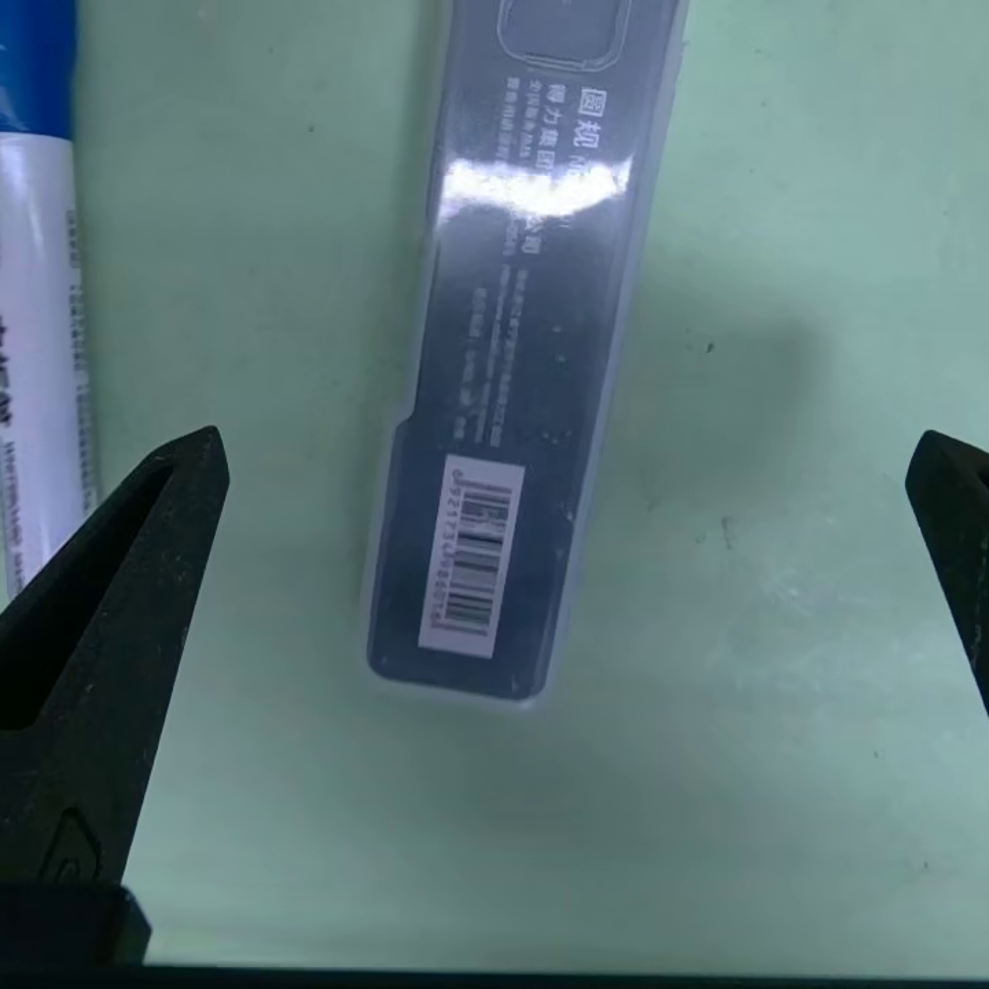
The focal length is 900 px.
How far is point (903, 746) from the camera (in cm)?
16.7
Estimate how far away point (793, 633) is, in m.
0.164
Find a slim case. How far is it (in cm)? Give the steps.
Position in the image: (515, 357)
Endpoints: (421, 326), (614, 354)
Span in pixels = √((614 − 421)² + (354 − 326)²) = 195 px
Physical span ≈ 3.1 cm
Distance from the camera = focal length × physical span ÷ span in pixels = 900 × 3.1 ÷ 195 = 14.3 cm
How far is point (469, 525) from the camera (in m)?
0.150
